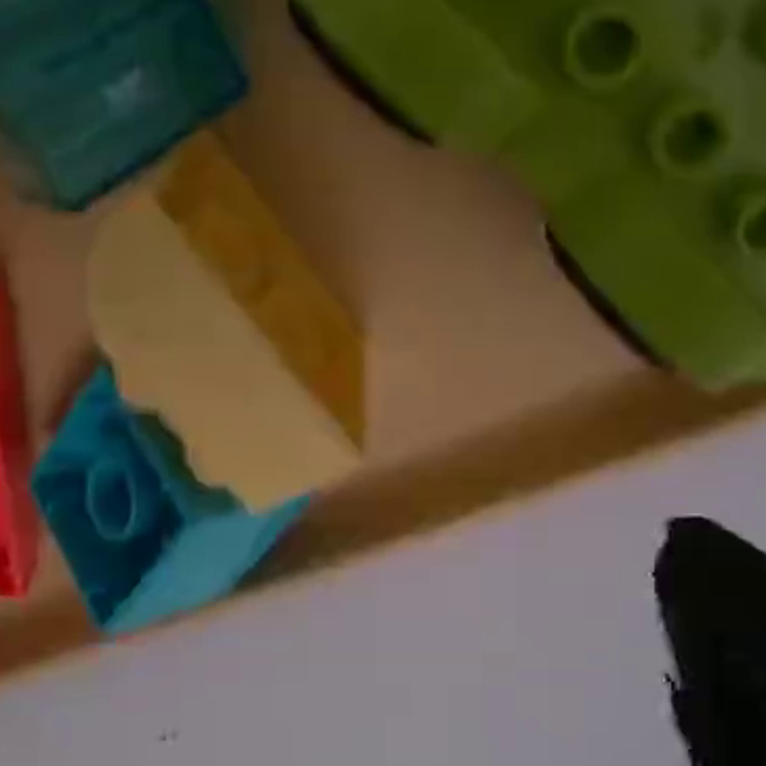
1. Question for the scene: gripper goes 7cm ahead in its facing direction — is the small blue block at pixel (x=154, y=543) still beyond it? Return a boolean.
False
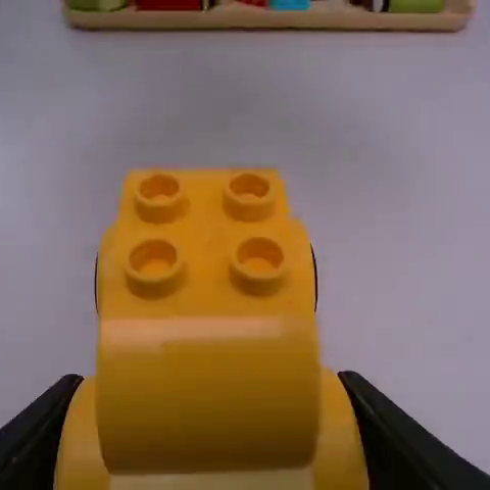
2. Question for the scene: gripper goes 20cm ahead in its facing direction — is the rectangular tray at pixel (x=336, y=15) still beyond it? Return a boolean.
True
